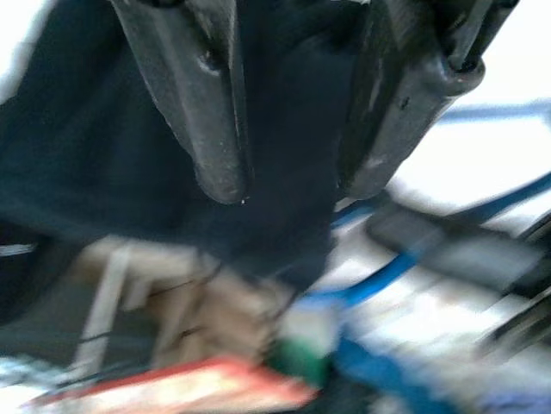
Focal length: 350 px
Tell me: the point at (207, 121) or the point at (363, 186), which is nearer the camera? point at (207, 121)
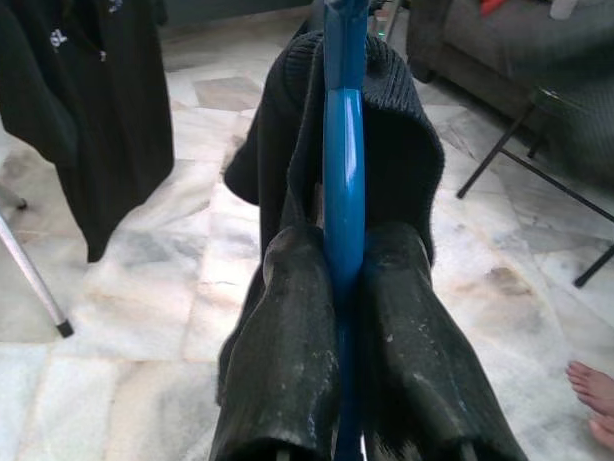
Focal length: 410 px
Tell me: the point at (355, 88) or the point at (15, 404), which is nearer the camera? point at (355, 88)
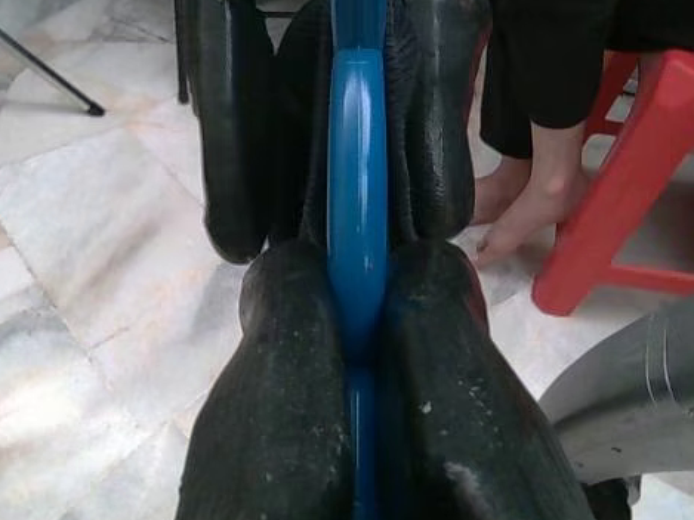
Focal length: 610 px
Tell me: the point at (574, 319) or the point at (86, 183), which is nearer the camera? point at (574, 319)
